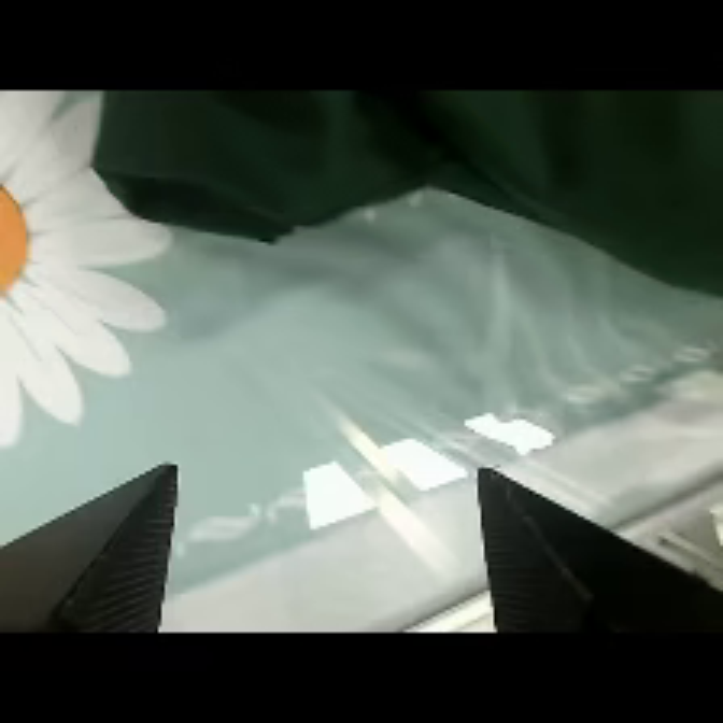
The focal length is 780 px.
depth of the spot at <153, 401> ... 25.3 cm.
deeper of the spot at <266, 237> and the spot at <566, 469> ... The spot at <566, 469>.
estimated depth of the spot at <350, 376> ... 28.6 cm.
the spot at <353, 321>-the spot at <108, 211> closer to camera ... The spot at <108, 211>.
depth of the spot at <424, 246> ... 28.7 cm.
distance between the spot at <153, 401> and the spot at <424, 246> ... 11.3 cm.
